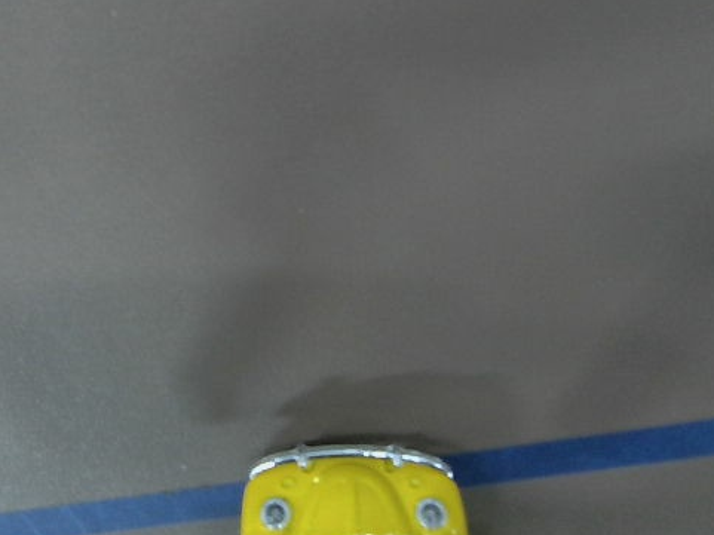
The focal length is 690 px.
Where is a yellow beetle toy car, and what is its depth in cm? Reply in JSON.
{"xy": [324, 498], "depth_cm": 13.8}
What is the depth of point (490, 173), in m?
0.137
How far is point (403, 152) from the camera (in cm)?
13.6
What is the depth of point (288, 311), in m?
0.149
